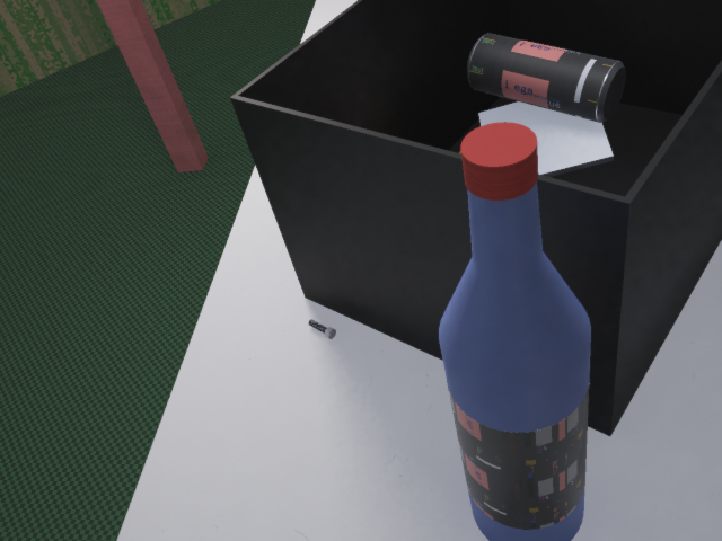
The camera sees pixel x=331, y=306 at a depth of 0.650 meters.
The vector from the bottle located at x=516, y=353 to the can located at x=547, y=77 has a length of 0.364 meters.
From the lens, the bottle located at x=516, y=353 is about 0.326 meters away.
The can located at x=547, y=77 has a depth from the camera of 0.613 meters.
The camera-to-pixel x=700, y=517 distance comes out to 0.457 meters.
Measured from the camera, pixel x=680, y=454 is 0.489 meters away.
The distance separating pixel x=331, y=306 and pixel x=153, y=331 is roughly 1.052 meters.
